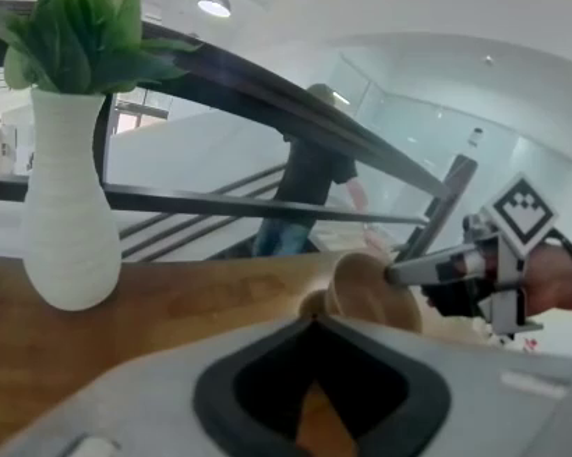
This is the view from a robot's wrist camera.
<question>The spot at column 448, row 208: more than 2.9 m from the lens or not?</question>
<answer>no</answer>
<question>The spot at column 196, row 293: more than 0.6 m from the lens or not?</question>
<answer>no</answer>
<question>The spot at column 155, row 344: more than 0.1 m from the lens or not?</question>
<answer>yes</answer>
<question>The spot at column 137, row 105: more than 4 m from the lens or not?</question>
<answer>yes</answer>
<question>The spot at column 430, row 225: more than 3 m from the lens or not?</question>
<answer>no</answer>
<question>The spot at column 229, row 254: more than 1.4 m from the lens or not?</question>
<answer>yes</answer>
